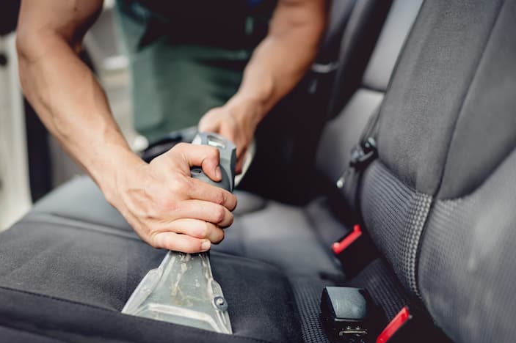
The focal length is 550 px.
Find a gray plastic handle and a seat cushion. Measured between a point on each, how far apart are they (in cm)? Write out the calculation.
Gray plastic handle: at (224, 160), depth ≈ 77.4 cm
Seat cushion: at (97, 291), depth ≈ 64.5 cm
Gap across the image ≈ 22.6 cm
Depth gap = 77.4 − 64.5 = 12.9 cm
Distance = √(gap across the image² + depth gap²) = √(22.6² + 12.9²) = 26.0 cm
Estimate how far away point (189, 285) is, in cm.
67.1
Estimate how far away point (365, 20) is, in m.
1.061
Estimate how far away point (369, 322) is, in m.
0.675
